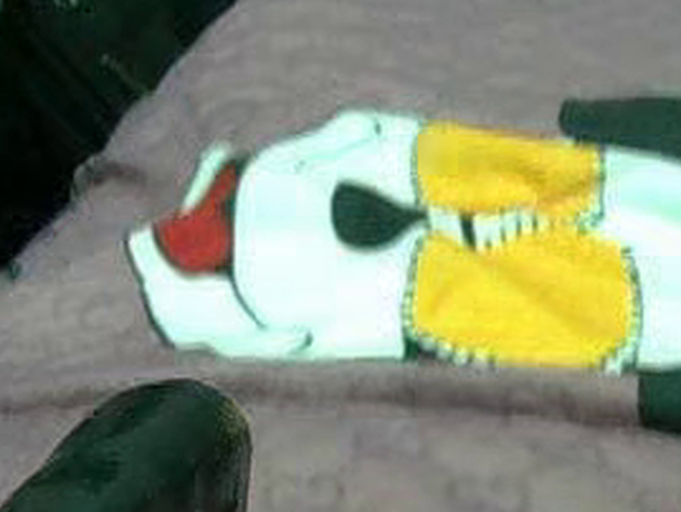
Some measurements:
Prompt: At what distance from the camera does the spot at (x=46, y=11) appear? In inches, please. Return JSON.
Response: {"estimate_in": 43.9}

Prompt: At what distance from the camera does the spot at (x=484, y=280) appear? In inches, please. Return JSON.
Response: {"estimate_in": 12.0}

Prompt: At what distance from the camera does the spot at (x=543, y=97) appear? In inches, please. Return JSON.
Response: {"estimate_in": 17.2}

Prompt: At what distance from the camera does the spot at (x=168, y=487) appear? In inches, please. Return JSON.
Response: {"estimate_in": 3.2}

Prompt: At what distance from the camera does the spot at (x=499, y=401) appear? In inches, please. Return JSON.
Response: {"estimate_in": 9.4}

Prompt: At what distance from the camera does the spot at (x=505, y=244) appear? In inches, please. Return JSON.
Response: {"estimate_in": 12.8}

